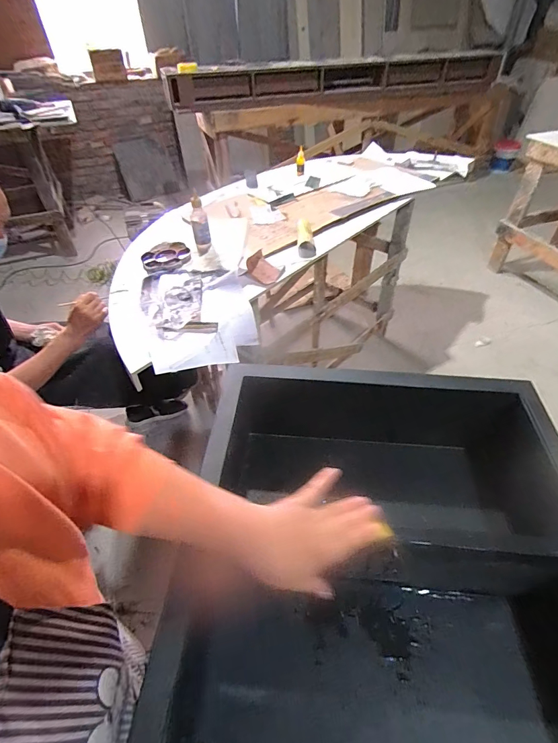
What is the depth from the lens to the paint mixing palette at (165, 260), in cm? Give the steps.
Edges: (143, 266), (189, 249)
Actual size across the view ≈ 15.7 cm
Size in pixels = √((189 − 143)² + (266 − 249)²) = 49 px
Focal length ≈ 380 px
Distance from the camera = focal length × actual size / size in pixels = 380 × 15.7 / 49 = 121.8 cm
